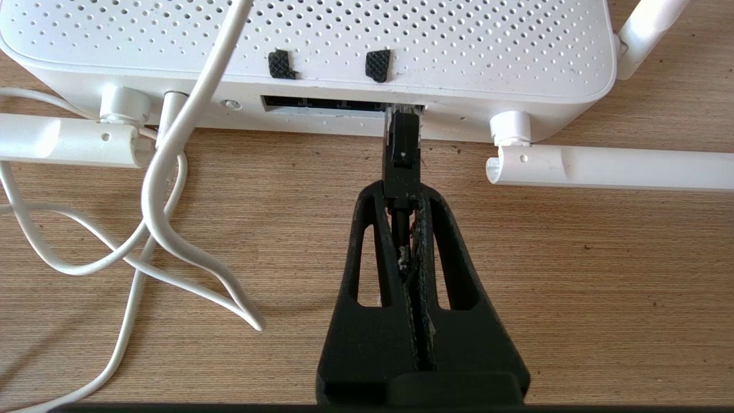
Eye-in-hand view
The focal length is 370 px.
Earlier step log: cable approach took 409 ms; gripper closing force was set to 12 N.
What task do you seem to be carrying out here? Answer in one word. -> Plugging
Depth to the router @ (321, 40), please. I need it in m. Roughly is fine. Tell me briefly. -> I'd estimate 0.12 m.
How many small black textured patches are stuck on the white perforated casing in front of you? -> There are two small black textured patches on the casing.
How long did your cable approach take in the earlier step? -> The cable approach took 409 ms.
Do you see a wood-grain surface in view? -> Yes, there is a wood-grain surface in view.
